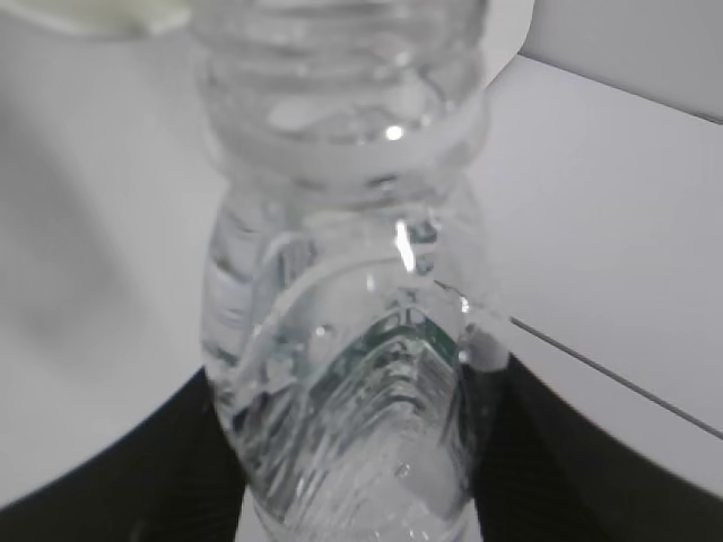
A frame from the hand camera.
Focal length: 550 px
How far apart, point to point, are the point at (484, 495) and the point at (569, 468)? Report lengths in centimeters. 3.6 cm
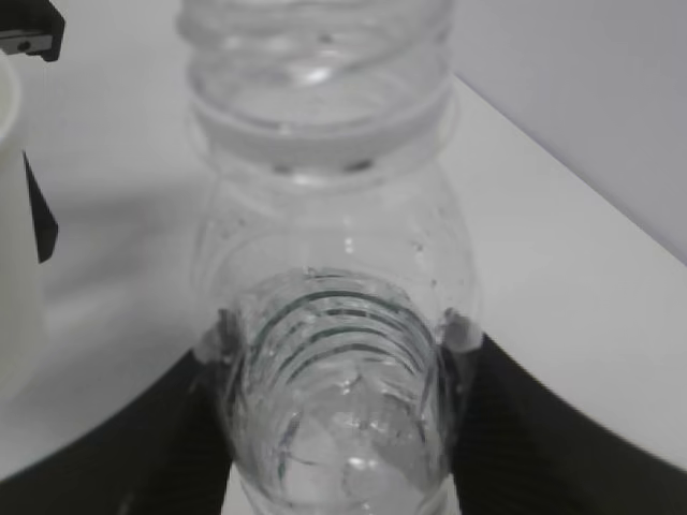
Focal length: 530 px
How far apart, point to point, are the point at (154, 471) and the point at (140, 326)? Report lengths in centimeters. 22.8 cm
